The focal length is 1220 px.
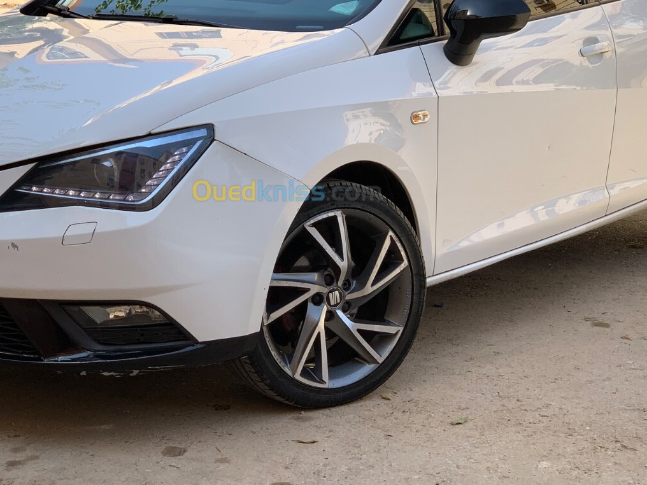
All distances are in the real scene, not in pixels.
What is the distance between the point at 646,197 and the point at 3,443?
290 centimetres

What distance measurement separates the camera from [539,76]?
4347 mm

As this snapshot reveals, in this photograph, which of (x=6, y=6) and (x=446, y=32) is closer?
(x=446, y=32)

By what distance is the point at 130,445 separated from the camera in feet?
11.7

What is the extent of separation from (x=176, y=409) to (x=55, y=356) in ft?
1.98

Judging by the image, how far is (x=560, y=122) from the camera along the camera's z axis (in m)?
4.45

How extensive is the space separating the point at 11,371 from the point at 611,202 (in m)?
2.41

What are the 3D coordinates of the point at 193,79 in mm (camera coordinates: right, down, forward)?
(-367, -461, 3431)

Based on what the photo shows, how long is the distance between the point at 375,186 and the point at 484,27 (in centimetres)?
63

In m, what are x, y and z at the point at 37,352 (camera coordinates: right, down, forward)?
(-0.79, 0.30, 3.35)

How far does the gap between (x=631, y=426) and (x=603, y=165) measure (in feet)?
4.42

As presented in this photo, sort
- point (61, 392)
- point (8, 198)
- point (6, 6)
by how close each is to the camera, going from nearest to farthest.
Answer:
point (8, 198) → point (61, 392) → point (6, 6)

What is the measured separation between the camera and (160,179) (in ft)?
10.7

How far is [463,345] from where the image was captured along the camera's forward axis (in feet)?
14.7

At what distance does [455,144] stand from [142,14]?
1.21m

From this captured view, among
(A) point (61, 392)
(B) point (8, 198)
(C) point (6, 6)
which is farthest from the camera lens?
(C) point (6, 6)

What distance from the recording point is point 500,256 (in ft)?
14.4

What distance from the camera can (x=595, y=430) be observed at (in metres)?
3.69

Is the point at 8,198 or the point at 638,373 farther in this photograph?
the point at 638,373

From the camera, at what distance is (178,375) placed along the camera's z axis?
4127mm

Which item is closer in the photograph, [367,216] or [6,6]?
[367,216]

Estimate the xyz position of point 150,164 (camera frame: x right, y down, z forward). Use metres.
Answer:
(-0.47, -0.21, 3.27)

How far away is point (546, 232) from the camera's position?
15.0 ft
